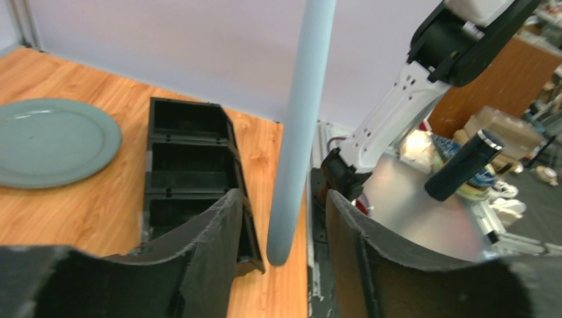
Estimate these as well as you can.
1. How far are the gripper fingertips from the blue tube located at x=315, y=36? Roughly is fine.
83 millimetres
